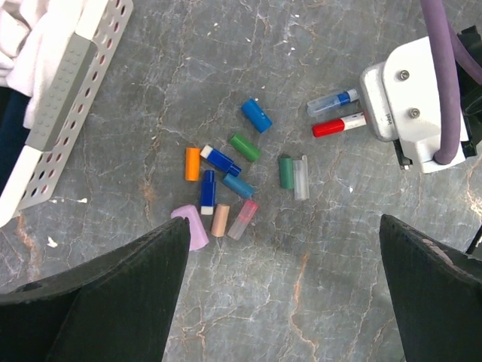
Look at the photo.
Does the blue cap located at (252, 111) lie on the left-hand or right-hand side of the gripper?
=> The blue cap located at (252, 111) is positioned to the gripper's left.
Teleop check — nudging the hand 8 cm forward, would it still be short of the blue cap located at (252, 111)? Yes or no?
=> yes
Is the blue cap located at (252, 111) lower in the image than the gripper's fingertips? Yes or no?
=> No.
